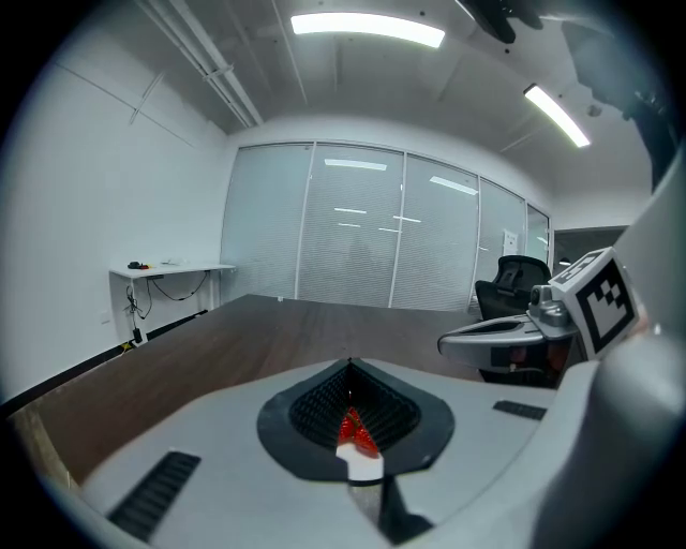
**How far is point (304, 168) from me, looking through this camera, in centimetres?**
162.3 cm

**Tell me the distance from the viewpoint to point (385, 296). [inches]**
69.3 in

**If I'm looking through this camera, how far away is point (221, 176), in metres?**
1.579 m

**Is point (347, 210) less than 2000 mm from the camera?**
yes

